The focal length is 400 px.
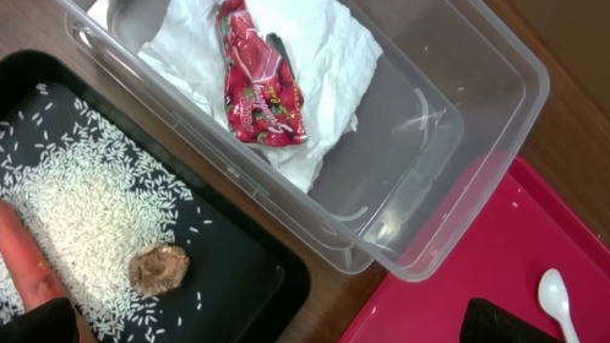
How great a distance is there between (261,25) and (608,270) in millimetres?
434

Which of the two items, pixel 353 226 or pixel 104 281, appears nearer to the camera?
pixel 104 281

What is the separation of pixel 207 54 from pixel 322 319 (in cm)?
24.1

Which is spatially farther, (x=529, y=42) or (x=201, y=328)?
(x=529, y=42)

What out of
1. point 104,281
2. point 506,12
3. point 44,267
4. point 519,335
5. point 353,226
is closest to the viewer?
point 519,335

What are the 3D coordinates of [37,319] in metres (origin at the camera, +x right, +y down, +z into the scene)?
(-0.054, 0.030, 0.076)

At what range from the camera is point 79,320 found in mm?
276

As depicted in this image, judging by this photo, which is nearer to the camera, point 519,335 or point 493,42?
point 519,335

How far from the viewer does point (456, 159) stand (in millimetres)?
368

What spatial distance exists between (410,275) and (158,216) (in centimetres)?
19.1

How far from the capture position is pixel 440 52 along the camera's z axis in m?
0.341

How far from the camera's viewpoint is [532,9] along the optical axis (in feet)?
1.431

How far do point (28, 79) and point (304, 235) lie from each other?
0.244 metres

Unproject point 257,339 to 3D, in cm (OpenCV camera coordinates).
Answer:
(-3.9, 13.7, 31.7)

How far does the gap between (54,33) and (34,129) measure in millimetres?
77

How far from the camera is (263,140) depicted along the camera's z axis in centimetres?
28.2

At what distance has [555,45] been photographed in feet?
1.454

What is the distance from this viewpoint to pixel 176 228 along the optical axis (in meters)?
0.309

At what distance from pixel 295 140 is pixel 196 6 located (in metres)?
0.129

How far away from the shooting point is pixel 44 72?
0.908ft

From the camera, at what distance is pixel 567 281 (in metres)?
0.427

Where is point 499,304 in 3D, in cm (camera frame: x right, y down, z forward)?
(18.8, 13.0, 39.9)

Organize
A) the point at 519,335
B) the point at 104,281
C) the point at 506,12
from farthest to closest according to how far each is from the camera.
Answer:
the point at 506,12 > the point at 104,281 > the point at 519,335
